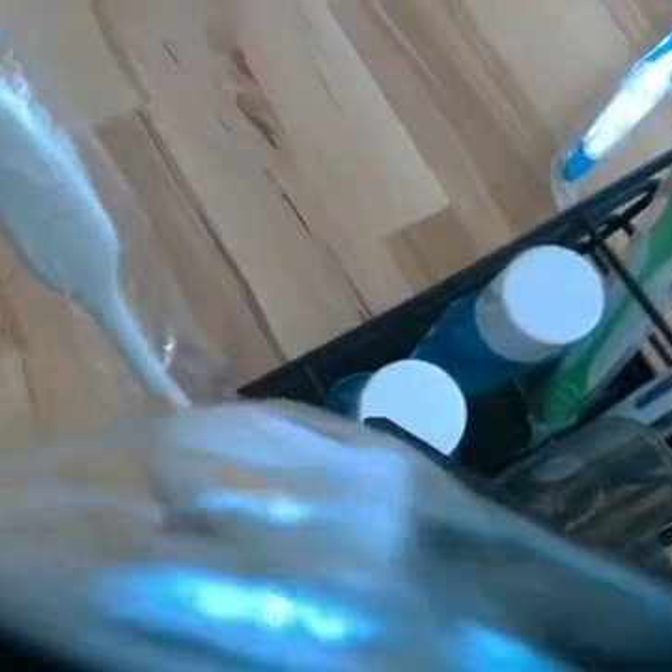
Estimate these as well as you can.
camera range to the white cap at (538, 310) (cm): 12.8
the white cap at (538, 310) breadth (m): 0.027
